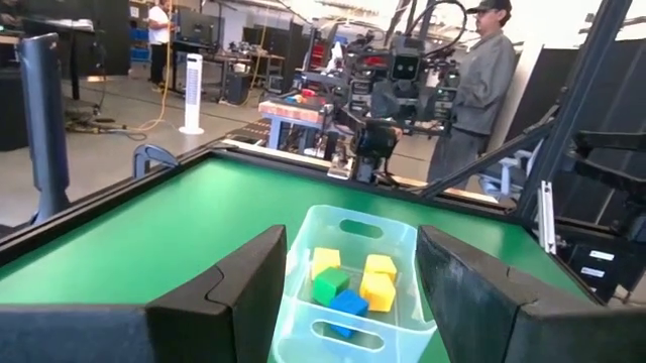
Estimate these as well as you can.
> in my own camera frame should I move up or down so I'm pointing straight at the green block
Down
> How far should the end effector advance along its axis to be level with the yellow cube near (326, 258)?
About 9.8in
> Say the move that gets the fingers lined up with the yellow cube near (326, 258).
Left by 0.4in, down by 6.5in
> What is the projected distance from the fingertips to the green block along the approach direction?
About 8.1in
